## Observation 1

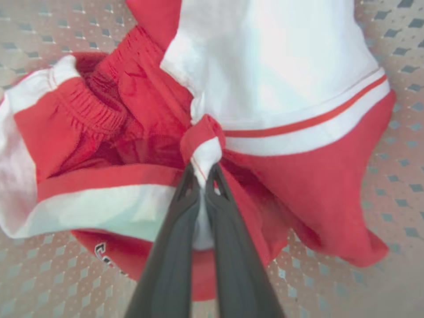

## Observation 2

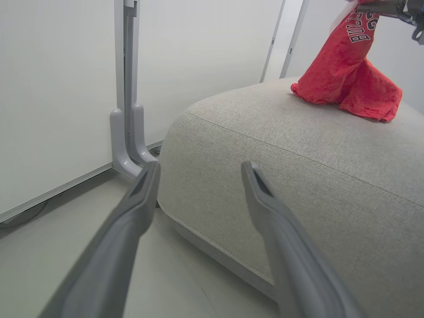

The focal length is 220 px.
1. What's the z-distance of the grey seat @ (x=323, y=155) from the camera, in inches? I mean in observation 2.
Approximately 12 inches
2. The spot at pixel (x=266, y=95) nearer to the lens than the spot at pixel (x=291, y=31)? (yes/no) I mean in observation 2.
Yes
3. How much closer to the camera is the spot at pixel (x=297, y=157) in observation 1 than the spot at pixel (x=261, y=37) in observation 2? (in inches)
43 inches
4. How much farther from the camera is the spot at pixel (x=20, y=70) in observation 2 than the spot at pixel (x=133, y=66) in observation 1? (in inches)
9 inches
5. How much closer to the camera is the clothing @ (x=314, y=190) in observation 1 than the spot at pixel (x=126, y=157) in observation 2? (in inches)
23 inches
